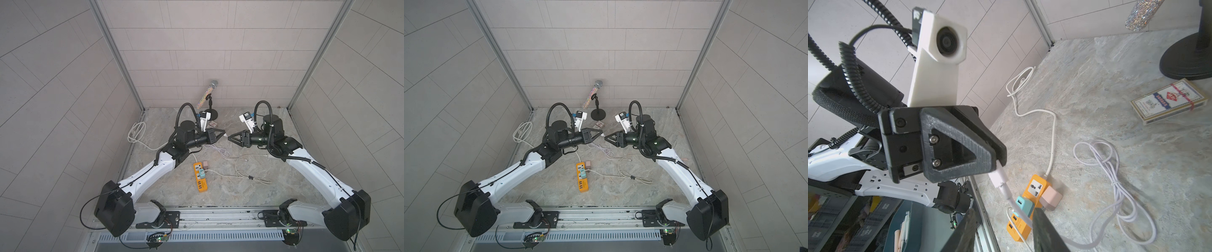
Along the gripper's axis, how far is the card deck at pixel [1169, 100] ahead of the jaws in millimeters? 224 millimetres
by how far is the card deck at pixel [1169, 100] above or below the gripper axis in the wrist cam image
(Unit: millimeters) up 17 millimetres
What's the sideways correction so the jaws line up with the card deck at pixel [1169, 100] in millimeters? right 332 millimetres
